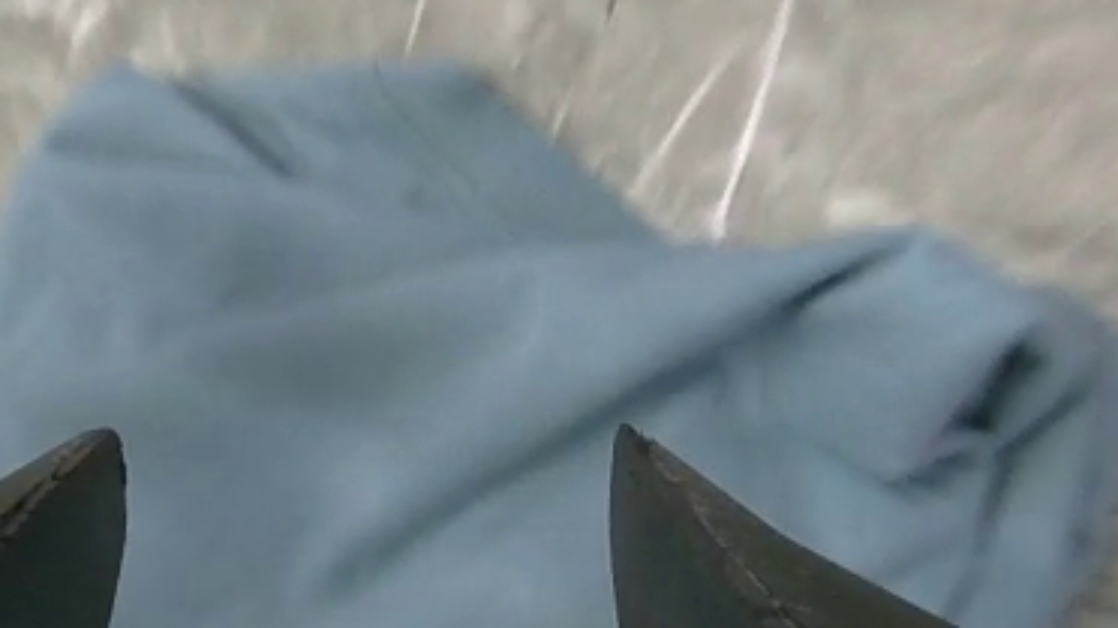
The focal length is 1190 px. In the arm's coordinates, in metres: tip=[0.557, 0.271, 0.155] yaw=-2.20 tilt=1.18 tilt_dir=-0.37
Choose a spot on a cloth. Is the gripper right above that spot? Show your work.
Cloth: pixel (362, 323)
Spot straight below the gripper: (707, 519)
Gap right in the picture ≈ -0.073 m
Gap up in the picture ≈ 0.047 m
Picture right, in the arm's axes = (cos(yaw), sin(yaw)) = (cos(-2.20), sin(-2.20)) = (-0.589, -0.808)
Picture up, in the arm's axes = (-sin(yaw), cos(yaw)) = (0.808, -0.589)
Move = gap right × picture right + gap up × picture up = -0.073 × (-0.589, -0.808) + 0.047 × (0.808, -0.589) = (0.081, 0.031) m
Goal = tip + move = (0.557, 0.271) + (0.081, 0.031) = (0.638, 0.302) m
Length of the move = √(0.081² + 0.031²) = 0.087 m
Lined up (within 0.02 m)? 0.087 ≥ 0.02, so no
